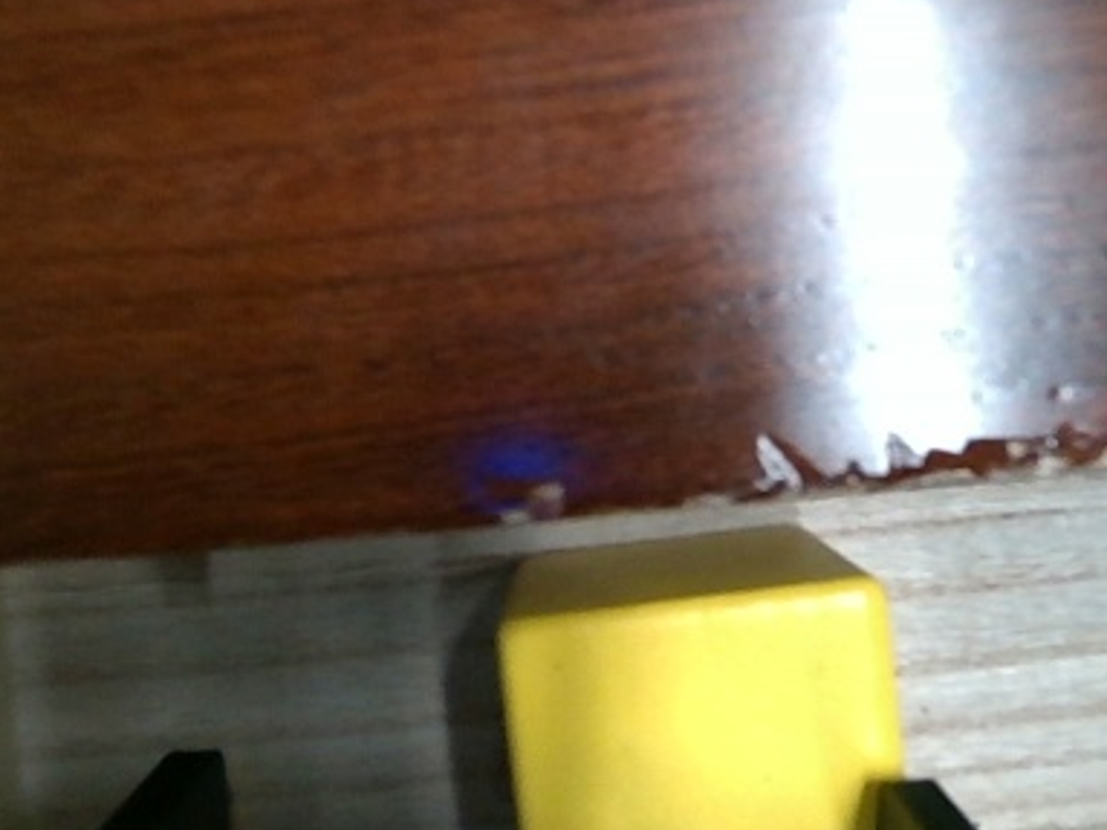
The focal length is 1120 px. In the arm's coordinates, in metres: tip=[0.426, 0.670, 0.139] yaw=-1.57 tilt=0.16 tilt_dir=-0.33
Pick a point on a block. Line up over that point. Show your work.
Block: pixel (706, 750)
Where the gripper would land: (566, 787)
Offset right in the image ≈ 0.019 m
Offset up in the image ≈ 0.011 m
Image right, in the arm's axes = (cos(yaw), sin(yaw)) = (cos(-1.57), sin(-1.57)) = (0.001, -1.000)
Image up, in the arm's axes = (-sin(yaw), cos(yaw)) = (1.000, 0.001)
Move = offset right · image right + offset up · image up = 0.019 · (0.001, -1.000) + 0.011 · (1.000, 0.001) = (0.011, -0.019) m
Goal = tip + move = (0.426, 0.670) + (0.011, -0.019) = (0.437, 0.651) m
Length of the move = √(0.011² + (-0.019)²) = 0.022 m
Lined up before moving (within 0.02 m)? 0.022 ≥ 0.02, so no
